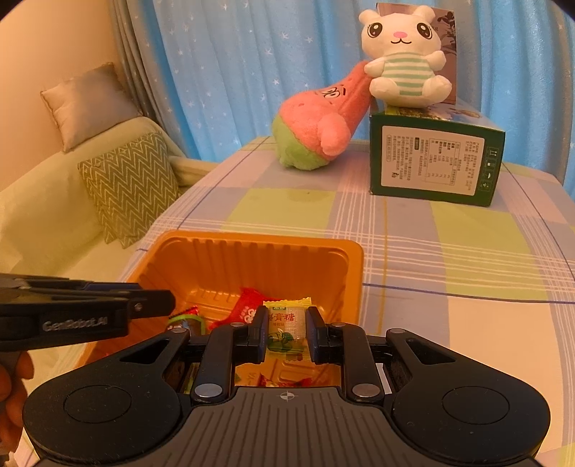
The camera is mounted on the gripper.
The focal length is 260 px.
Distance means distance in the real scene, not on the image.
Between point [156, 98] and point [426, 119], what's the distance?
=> It comes to 50.1 inches.
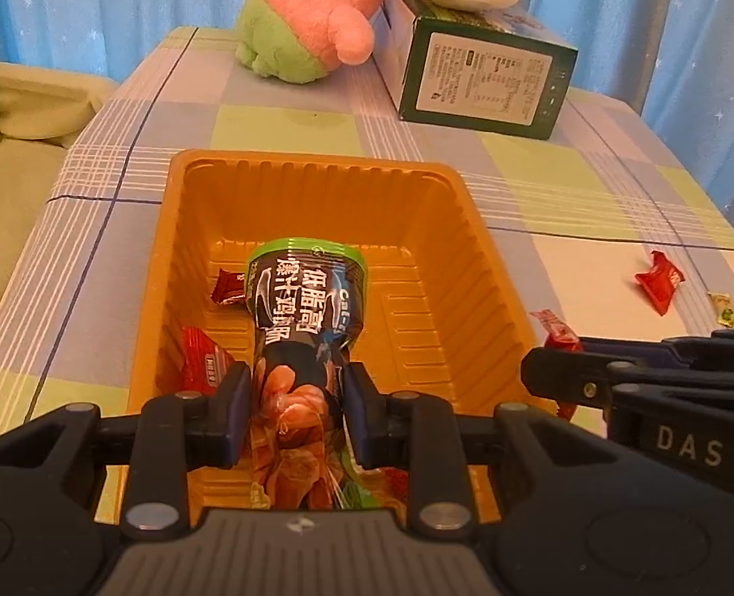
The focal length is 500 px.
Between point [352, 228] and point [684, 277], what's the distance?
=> It comes to 14.3 inches.
